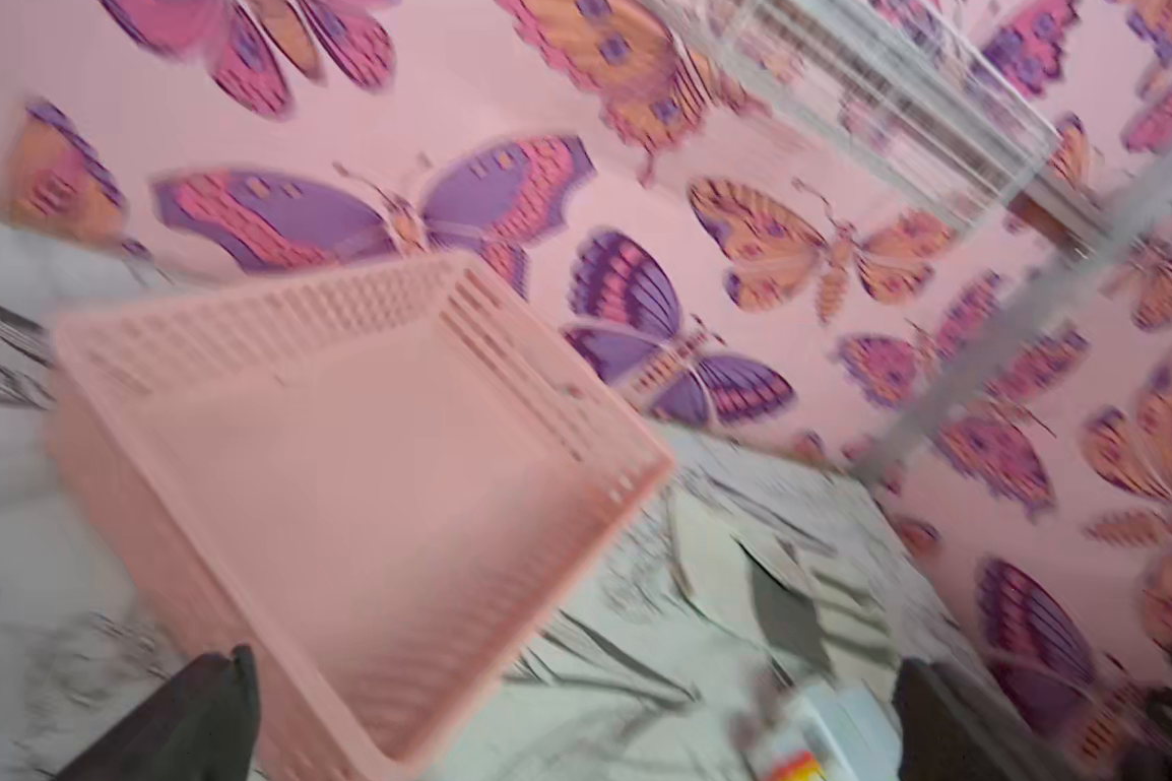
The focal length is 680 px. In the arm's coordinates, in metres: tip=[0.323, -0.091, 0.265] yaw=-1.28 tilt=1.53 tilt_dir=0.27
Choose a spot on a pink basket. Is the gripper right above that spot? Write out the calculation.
Pink basket: at (355, 466)
Where the gripper would land: below the picture
Gap right in the picture ≈ -0.009 m
Gap up in the picture ≈ 0.290 m
Picture right, in the arm's axes = (cos(yaw), sin(yaw)) = (cos(-1.28), sin(-1.28)) = (0.287, -0.958)
Picture up, in the arm's axes = (-sin(yaw), cos(yaw)) = (0.958, 0.287)
Move = gap right × picture right + gap up × picture up = -0.009 × (0.287, -0.958) + 0.290 × (0.958, 0.287) = (0.275, 0.092) m
Target = tip + move = (0.323, -0.091) + (0.275, 0.092) = (0.598, 0.001) m
Length of the move = √(0.275² + 0.092²) = 0.290 m
Lined up (within 0.02 m)? 0.290 ≥ 0.02, so no
